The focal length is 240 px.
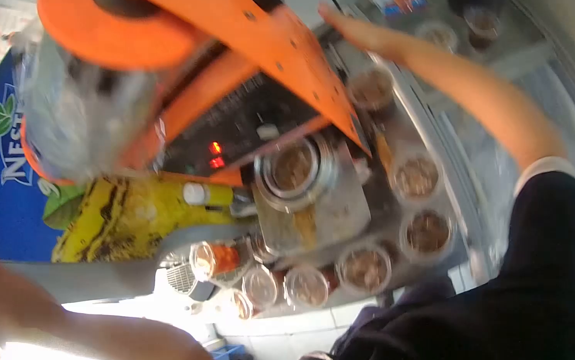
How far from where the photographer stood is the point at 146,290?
0.271 m

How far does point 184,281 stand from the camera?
68.0cm

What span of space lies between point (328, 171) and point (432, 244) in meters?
0.202

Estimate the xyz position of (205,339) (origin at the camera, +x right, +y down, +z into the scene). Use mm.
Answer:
(-746, 1414, 1687)

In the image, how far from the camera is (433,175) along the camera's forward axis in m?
0.329

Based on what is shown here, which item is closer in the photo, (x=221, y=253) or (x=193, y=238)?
(x=193, y=238)

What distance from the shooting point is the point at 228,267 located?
20.65 inches

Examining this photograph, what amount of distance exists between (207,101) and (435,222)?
0.350 m

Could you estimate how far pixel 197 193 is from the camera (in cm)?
35.0

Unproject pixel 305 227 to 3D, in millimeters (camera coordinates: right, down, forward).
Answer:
(27, 69, 343)

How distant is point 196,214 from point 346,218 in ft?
0.840

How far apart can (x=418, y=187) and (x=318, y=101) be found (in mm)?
223

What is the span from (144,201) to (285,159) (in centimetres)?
23.4

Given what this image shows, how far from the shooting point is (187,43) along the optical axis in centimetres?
11.5

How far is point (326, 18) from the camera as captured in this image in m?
0.256

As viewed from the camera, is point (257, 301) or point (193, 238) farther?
point (257, 301)

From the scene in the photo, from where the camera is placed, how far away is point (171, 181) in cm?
38.1

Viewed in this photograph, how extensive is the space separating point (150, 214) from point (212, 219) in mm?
135

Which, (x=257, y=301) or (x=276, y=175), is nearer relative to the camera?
(x=276, y=175)

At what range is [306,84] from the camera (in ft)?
0.747

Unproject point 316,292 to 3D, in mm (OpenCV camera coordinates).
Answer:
(53, 211, 409)
